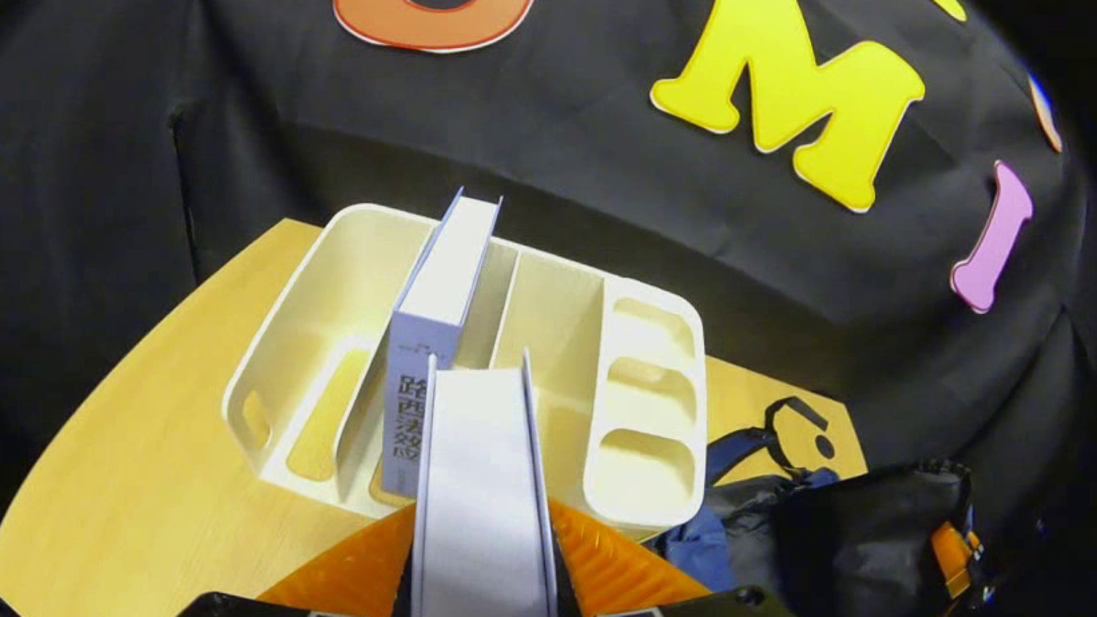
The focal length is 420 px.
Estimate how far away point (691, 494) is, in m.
0.246
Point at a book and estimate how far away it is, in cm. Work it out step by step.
Location: (433, 302)
Endpoints: (388, 330), (456, 350)
Span in pixels = √((456 − 388)² + (350 − 330)²) = 71 px
True span ≈ 3.2 cm
Distance = focal length × true span ÷ span in pixels = 420 × 3.2 ÷ 71 = 18.9 cm
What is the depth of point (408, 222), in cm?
33.6
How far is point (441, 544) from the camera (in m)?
0.102
